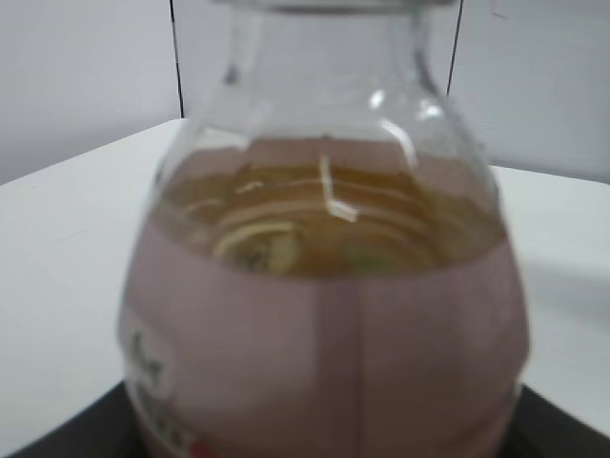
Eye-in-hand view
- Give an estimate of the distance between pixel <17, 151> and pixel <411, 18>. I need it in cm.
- 38.9 cm
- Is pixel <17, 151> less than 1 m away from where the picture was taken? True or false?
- true
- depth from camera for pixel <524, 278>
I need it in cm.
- 29.2 cm
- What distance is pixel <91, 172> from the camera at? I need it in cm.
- 42.0 cm
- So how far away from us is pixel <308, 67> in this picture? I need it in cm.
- 46.2 cm
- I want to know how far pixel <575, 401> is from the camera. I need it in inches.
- 8.2 in
